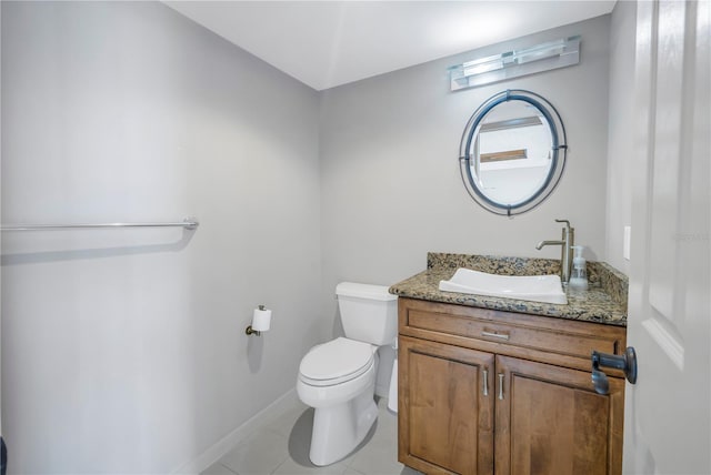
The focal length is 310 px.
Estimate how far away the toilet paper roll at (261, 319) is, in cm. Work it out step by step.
Endpoints: (259, 308), (259, 332)
Actual span: about 12.9 cm
Span in pixels = 332 - 308 = 24 px
Depth = focal length * actual span / span in pixels = 310 * 12.9 / 24 = 166.6 cm
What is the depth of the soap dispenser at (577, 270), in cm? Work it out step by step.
Endpoints: (578, 245), (578, 290)
Actual span: about 20.7 cm
Span in pixels = 290 - 245 = 45 px
Depth = focal length * actual span / span in pixels = 310 * 20.7 / 45 = 142.6 cm
